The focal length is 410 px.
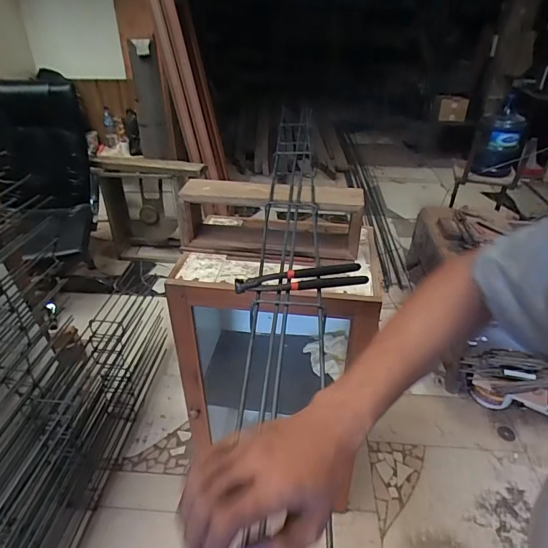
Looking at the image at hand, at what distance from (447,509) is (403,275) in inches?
62.25

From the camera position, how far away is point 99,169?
8.237ft

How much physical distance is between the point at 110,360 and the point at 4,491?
535mm

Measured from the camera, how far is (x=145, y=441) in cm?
165.6

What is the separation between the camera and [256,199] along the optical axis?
1.011 m

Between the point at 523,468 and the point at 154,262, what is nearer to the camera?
the point at 523,468

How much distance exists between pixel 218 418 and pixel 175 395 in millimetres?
739

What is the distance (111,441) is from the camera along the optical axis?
1.619 metres

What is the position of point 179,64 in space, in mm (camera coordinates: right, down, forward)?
(-585, -1293, 2546)

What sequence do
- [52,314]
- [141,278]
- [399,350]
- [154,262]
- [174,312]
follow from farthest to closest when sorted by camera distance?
[154,262]
[141,278]
[52,314]
[174,312]
[399,350]

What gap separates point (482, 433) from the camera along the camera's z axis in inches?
66.91

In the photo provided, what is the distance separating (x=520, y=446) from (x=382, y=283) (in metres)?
1.191

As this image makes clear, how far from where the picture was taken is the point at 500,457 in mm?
1610

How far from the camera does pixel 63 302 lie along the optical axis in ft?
7.950

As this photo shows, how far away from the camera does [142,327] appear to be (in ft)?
6.417

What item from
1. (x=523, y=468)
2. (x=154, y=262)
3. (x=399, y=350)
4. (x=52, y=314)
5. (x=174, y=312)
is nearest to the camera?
(x=399, y=350)

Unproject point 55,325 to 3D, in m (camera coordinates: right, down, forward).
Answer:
(-1.175, 0.277, 2.215)

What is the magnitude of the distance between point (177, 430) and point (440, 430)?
108.0cm

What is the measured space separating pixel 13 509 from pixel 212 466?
1.313 m

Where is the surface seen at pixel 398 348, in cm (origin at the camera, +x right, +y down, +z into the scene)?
(10.9, 6.5, 36.2)

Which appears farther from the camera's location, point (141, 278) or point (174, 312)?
point (141, 278)

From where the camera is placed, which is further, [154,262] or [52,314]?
[154,262]

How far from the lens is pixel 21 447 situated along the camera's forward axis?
49.08 inches
